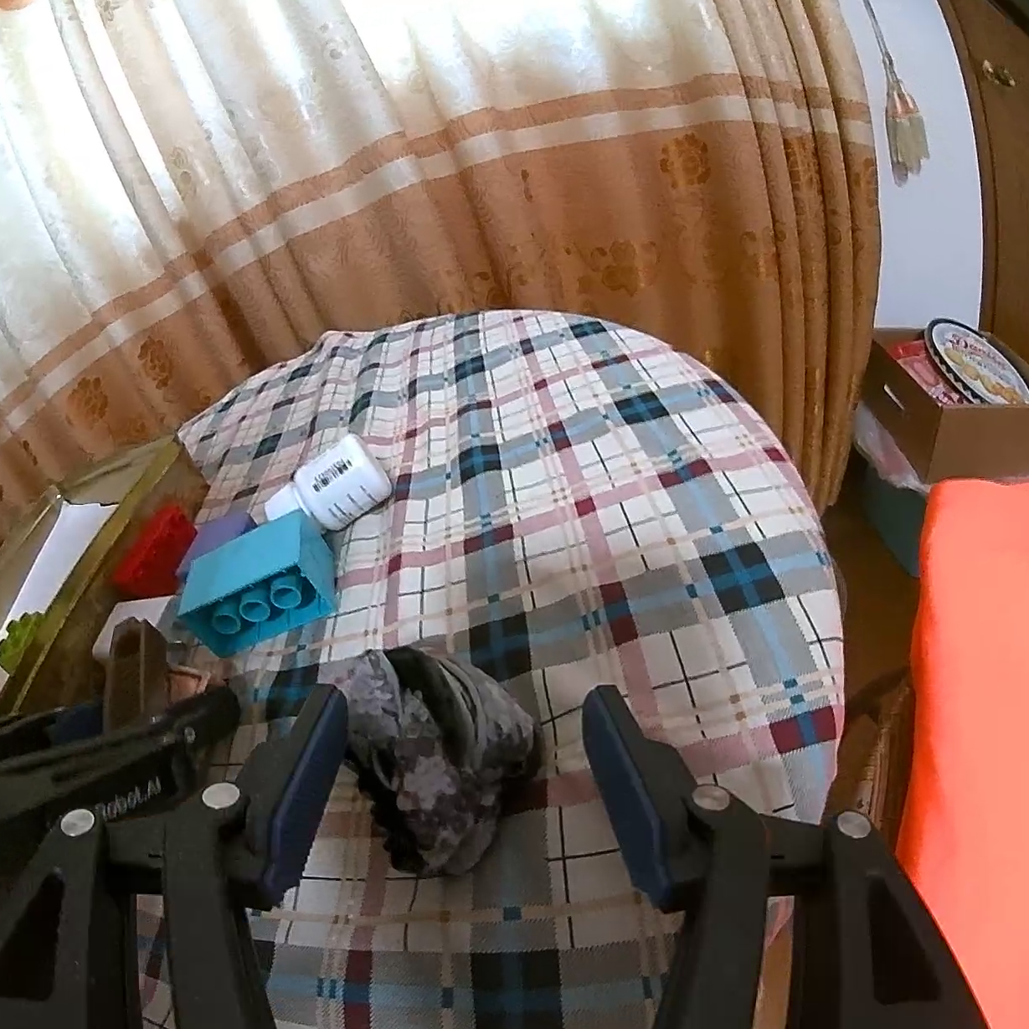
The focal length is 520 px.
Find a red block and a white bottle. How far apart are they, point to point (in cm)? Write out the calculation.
Red block: pixel (146, 572), depth ≈ 24.6 cm
White bottle: pixel (342, 481), depth ≈ 22.4 cm
Difference across the image ≈ 12.7 cm
Depth difference = 24.6 - 22.4 = 2.2 cm
Total distance = √(difference across the image² + depth difference²) = √(12.7² + 2.2²) = 12.9 cm
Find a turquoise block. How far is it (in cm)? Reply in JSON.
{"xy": [239, 591], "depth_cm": 20.1}
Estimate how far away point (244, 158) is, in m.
0.427
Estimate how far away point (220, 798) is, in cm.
7.3
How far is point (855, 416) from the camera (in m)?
0.665
